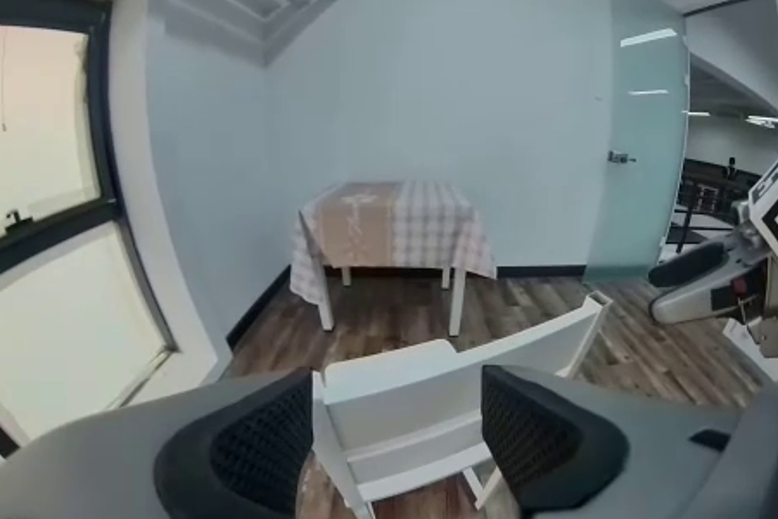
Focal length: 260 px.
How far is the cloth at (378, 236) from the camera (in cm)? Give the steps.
Real size ≈ 86.6 cm
Edges: (294, 249), (480, 222)
Apparent size = sqrt((480 - 294)^2 + (249 - 222)^2) = 188 px
Depth = focal length * real size / apparent size = 260 * 86.6 / 188 = 119.8 cm
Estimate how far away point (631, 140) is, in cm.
155.5
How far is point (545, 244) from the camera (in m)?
1.896
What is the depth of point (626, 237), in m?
1.745
